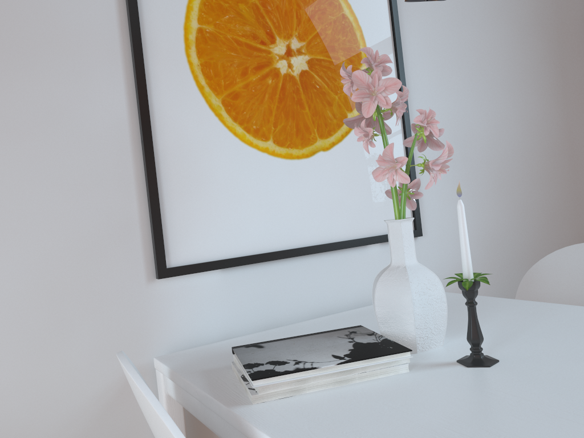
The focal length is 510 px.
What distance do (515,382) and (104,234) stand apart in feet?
2.66

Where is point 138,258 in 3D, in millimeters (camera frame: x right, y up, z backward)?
(-300, -99, -1100)

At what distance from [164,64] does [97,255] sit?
0.45 metres

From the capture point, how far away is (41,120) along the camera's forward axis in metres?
1.02

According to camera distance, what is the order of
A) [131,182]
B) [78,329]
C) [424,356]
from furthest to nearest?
[131,182] > [78,329] > [424,356]

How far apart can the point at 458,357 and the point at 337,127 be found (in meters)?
0.72

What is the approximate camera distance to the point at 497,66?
1.74m

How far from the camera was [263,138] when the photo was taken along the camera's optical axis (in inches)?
49.5

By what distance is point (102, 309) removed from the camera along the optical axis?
106 cm

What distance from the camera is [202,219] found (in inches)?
46.0

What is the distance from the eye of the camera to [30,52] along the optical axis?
1016 mm

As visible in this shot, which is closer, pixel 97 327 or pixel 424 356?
pixel 424 356

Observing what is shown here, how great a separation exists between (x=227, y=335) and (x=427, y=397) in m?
0.59

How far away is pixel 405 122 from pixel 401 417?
102 centimetres

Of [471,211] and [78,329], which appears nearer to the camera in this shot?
[78,329]

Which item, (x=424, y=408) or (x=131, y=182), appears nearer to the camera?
(x=424, y=408)

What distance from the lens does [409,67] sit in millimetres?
1532

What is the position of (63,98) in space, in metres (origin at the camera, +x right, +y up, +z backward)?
(-0.44, 0.24, -1.04)

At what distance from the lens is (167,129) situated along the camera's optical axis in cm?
114

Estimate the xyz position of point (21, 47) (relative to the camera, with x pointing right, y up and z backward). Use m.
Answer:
(-0.51, 0.33, -1.01)

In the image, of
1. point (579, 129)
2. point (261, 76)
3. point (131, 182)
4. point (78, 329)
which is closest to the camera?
point (78, 329)

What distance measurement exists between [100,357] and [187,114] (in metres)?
0.56

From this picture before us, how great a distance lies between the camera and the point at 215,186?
1.19 meters
